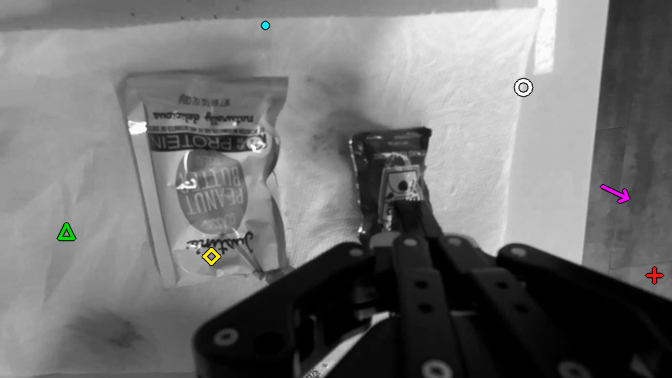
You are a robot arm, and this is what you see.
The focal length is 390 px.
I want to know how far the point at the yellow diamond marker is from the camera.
around 19.1 cm

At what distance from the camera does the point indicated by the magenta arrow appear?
around 113.9 cm

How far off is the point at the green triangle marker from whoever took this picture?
around 18.6 cm

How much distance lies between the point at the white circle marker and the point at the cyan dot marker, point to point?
around 11.7 cm

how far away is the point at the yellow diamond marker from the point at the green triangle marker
around 7.0 cm

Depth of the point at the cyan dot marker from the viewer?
around 15.6 cm

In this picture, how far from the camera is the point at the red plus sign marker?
around 123.6 cm

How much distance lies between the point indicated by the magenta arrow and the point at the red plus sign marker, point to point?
around 31.3 cm

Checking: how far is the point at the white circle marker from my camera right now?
around 17.6 cm

